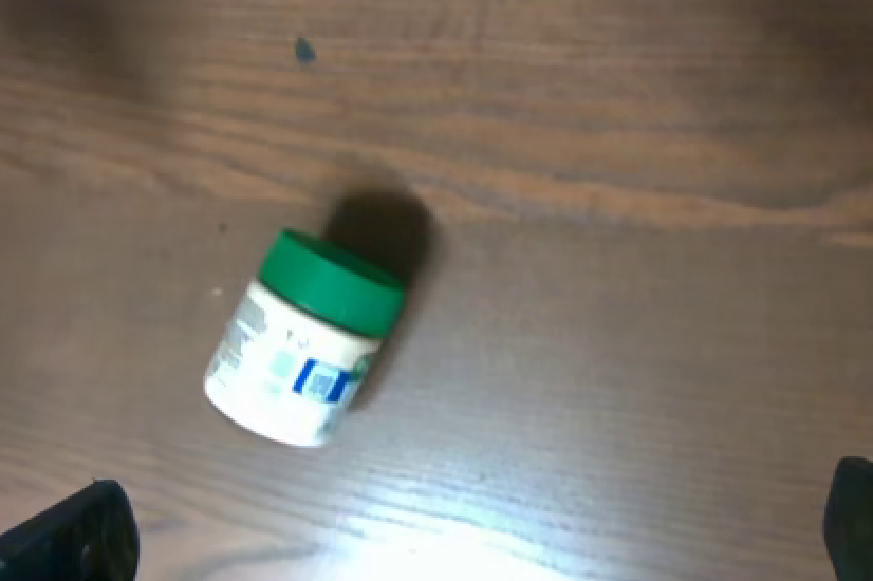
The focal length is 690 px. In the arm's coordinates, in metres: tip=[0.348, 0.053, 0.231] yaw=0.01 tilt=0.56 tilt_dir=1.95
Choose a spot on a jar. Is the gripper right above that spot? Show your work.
Jar: at (318, 311)
Spot straight below the gripper: (577, 397)
Error right in the image ≈ -0.106 m
Error up in the image ≈ 0.038 m
Image right, in the arm's axes = (cos(yaw), sin(yaw)) = (cos(0.01), sin(0.01)) = (1.000, 0.010)
Image up, in the arm's axes = (-sin(yaw), cos(yaw)) = (-0.010, 1.000)
Move = error right × image right + error up × image up = -0.106 × (1.000, 0.010) + 0.038 × (-0.010, 1.000) = (-0.106, 0.037) m
New position = tip + move = (0.348, 0.053) + (-0.106, 0.037) = (0.242, 0.090) m
Distance to move = √((-0.106)² + 0.037²) = 0.112 m
Lined up (within 0.02 m)? 0.112 ≥ 0.02, so no
